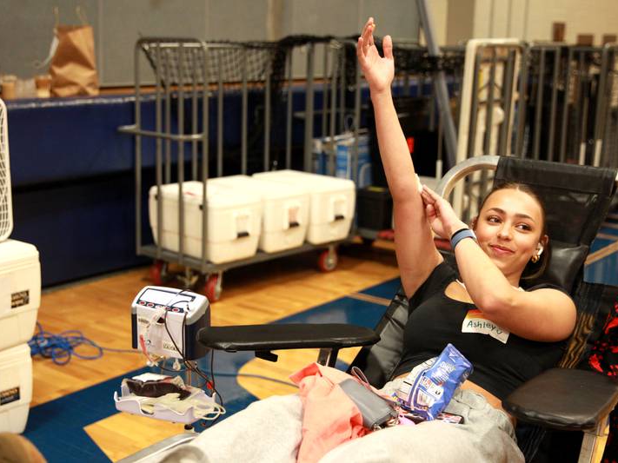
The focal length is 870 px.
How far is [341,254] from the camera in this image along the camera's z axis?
17.7 ft

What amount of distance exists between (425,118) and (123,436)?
3.28 metres

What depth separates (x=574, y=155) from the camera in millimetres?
6257

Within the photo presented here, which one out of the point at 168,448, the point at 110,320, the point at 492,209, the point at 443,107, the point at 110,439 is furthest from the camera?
the point at 443,107

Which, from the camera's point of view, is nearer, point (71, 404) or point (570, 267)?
point (570, 267)

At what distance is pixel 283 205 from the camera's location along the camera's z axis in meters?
4.55

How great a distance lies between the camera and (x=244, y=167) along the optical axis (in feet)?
16.1

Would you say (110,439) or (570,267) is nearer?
(570,267)

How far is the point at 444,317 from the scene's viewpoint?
2.20m

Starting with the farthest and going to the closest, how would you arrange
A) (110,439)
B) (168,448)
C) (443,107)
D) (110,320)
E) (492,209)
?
(443,107)
(110,320)
(110,439)
(492,209)
(168,448)

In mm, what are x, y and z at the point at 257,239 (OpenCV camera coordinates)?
(-268, 41, 4549)

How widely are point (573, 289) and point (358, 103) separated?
2.73 m

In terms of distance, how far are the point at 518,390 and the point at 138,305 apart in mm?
884

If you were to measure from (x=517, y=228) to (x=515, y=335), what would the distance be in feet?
0.88

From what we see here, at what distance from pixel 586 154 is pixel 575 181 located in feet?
14.0

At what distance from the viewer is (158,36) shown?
5618 mm

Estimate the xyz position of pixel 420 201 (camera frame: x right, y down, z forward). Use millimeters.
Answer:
(287, -79, 2250)

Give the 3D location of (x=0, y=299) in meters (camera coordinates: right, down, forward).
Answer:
(-0.96, 0.21, 2.71)

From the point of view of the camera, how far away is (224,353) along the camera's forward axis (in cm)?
367

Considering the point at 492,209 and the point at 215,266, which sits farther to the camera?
the point at 215,266

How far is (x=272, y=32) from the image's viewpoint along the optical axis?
6.61 meters

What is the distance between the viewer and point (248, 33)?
20.8ft

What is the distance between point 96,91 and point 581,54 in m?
3.34
